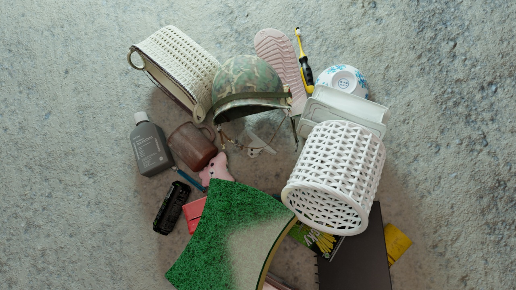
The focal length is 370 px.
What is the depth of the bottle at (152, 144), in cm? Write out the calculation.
Edges: (136, 112), (159, 173)
Physical span parallel to the image plane ≈ 17.3 cm
Apparent span = √((159 − 136)² + (173 − 112)²) = 65 px
Depth = focal length × physical span / apparent span = 370 × 17.3 / 65 = 98.5 cm
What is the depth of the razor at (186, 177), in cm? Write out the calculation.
Edges: (172, 166), (205, 191)
Physical span parallel to the image plane ≈ 11.1 cm
Apparent span = √((205 − 172)² + (191 − 166)²) = 41 px
Depth = focal length × physical span / apparent span = 370 × 11.1 / 41 = 100.2 cm
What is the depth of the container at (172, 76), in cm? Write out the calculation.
Edges: (130, 46), (207, 113)
Physical span parallel to the image plane ≈ 26.2 cm
Apparent span = √((207 − 130)² + (113 − 46)²) = 102 px
Depth = focal length × physical span / apparent span = 370 × 26.2 / 102 = 95.0 cm
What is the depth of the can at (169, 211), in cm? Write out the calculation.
Edges: (183, 182), (159, 233)
Physical span parallel to the image plane ≈ 14.5 cm
Apparent span = √((183 − 159)² + (233 − 182)²) = 56 px
Depth = focal length × physical span / apparent span = 370 × 14.5 / 56 = 95.8 cm
